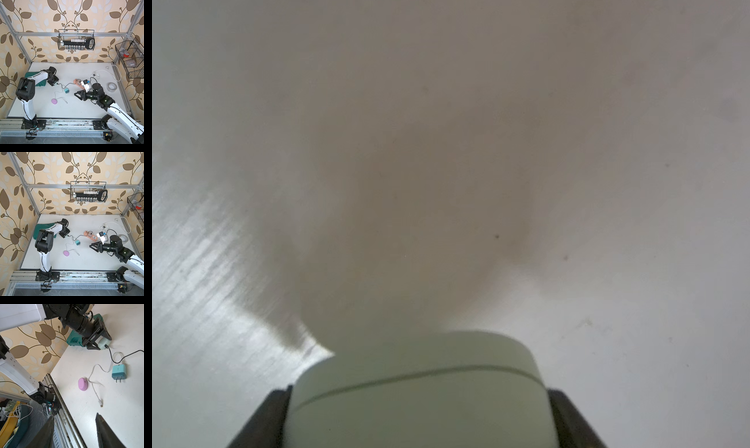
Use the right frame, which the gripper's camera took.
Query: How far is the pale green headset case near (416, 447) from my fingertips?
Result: around 2.3cm
